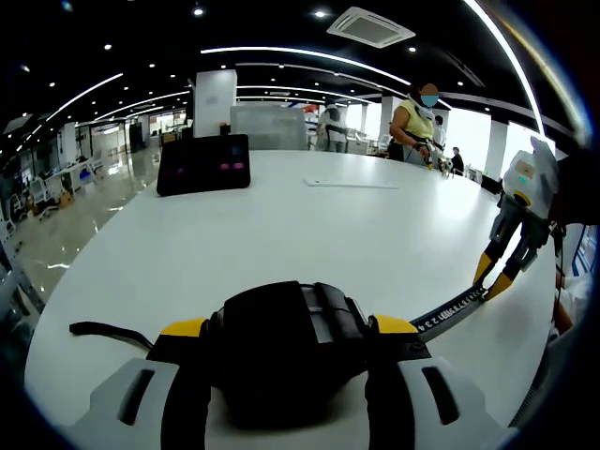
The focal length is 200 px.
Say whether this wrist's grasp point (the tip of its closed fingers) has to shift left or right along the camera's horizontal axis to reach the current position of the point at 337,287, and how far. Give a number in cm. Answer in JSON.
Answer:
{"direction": "right", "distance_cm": 4.3}

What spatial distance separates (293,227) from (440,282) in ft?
0.773

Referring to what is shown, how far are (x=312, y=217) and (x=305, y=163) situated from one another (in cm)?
46.4

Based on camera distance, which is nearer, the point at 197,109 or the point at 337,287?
the point at 337,287

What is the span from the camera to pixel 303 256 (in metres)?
0.251

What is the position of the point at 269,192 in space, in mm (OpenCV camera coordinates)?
(-59, -80, 443)

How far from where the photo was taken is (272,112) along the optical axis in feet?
3.447

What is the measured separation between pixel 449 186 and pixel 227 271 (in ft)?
3.535

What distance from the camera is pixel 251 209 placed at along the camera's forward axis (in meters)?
0.361

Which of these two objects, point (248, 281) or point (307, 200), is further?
point (307, 200)

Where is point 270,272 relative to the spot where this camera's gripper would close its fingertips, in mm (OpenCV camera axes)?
(-32, -7, 108)

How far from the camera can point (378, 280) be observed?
0.711ft

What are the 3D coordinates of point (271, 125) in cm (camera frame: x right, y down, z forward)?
(-14.3, -61.1, 106.5)

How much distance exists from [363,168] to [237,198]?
23.03 inches

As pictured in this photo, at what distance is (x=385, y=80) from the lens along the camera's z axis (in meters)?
3.893

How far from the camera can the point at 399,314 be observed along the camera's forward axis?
171mm

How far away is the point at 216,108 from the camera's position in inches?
147.98

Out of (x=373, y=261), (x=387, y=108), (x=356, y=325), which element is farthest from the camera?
(x=387, y=108)

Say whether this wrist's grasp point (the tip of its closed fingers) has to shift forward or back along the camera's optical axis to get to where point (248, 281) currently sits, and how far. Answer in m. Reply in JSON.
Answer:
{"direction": "forward", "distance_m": 0.092}

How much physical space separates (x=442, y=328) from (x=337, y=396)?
0.430ft

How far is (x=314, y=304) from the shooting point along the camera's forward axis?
0.253 ft

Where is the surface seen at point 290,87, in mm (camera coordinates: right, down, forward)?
(-163, -4355, 5058)

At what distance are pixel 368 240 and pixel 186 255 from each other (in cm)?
26.5

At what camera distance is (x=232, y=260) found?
0.235 metres

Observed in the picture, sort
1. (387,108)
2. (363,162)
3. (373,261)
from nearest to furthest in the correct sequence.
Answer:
(373,261) → (363,162) → (387,108)

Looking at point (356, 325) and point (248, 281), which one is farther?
point (248, 281)

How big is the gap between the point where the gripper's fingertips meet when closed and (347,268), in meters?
0.134
